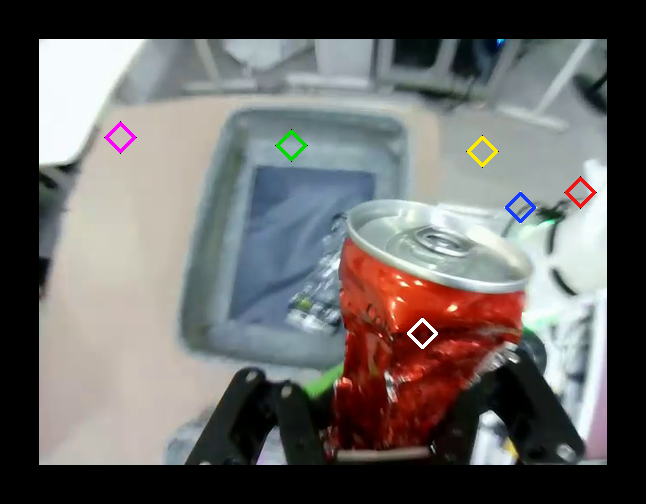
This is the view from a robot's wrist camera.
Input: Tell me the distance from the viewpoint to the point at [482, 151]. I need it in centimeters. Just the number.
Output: 133.5
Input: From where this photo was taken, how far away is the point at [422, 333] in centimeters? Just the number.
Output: 8.4
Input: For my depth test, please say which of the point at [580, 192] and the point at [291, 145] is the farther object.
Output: point at [580, 192]
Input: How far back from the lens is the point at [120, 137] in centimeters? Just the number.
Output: 45.6
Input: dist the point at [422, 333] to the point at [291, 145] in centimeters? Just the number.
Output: 36.5
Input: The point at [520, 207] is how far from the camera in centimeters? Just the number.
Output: 126.0
